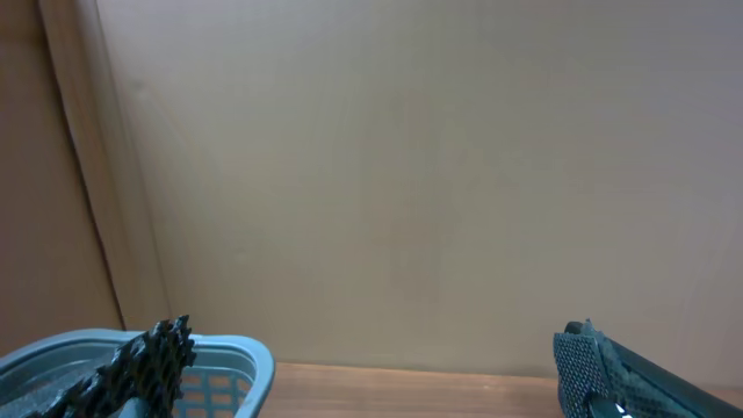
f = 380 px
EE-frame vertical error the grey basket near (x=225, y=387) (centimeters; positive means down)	+29.5
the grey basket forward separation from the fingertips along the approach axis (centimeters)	22.1
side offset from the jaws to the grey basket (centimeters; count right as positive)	-16.6
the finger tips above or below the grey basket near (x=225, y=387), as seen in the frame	above
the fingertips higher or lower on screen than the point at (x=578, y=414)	higher
